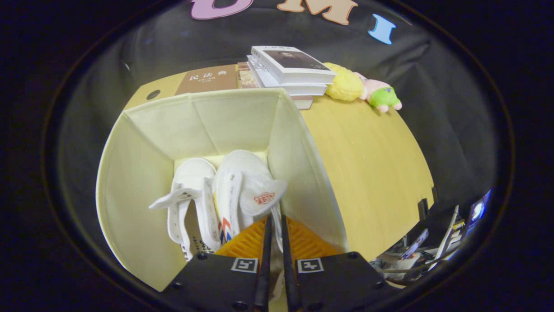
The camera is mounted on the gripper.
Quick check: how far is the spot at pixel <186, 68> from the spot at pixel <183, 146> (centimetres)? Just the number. 68.1
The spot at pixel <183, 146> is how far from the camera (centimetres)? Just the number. 19.9
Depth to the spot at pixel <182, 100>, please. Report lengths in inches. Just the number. 5.2
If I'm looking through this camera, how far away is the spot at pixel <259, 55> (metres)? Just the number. 0.344
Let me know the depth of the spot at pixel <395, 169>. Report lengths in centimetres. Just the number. 33.7
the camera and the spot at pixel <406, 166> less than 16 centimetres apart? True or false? false
